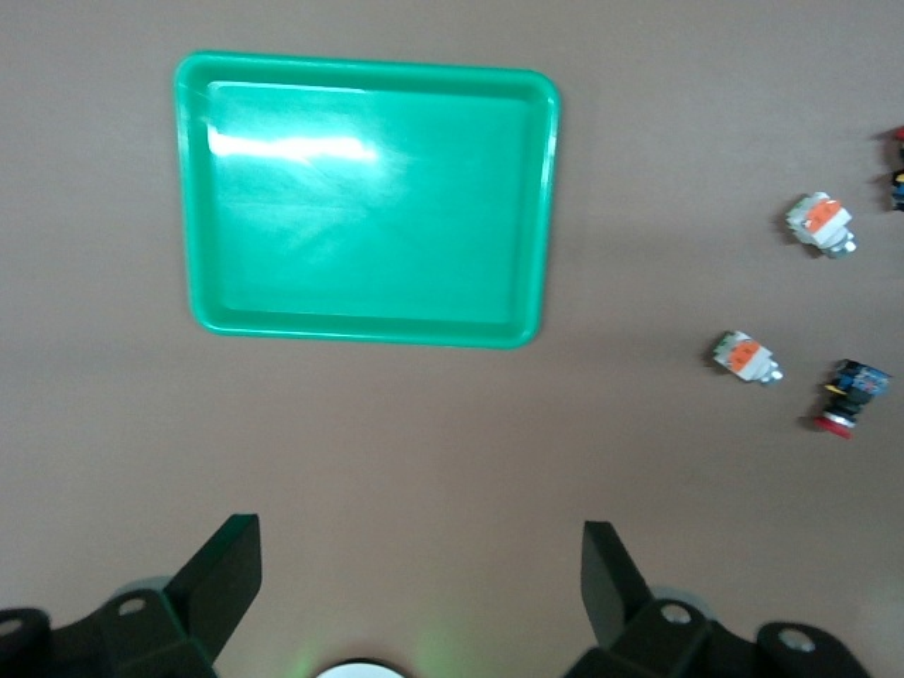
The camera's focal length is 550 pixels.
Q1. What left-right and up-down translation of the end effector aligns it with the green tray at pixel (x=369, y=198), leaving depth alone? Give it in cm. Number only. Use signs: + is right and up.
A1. [-7.4, +17.0]

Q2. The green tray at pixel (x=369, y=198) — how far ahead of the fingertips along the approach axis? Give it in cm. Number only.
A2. 37.5

